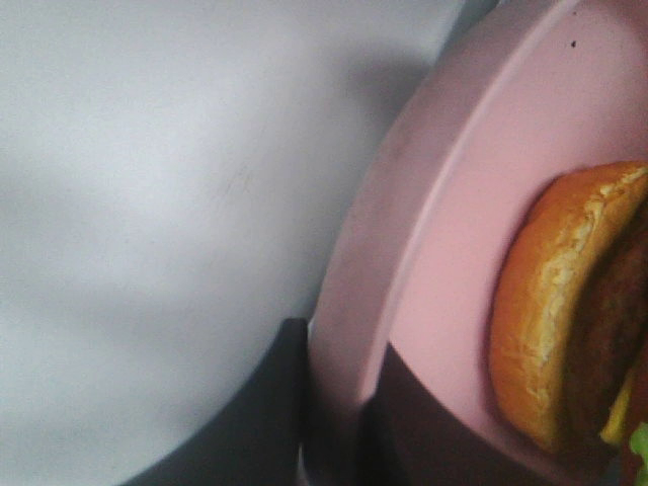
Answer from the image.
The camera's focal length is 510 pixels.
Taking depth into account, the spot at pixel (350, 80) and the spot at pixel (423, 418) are 160 mm apart.
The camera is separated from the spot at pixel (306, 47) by 194 mm.
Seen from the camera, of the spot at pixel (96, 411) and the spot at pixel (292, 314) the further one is the spot at pixel (292, 314).
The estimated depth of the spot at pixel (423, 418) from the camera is 77 mm.
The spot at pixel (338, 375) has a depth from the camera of 85 mm.
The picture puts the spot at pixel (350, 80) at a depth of 210 mm.
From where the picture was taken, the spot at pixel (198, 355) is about 210 mm away.
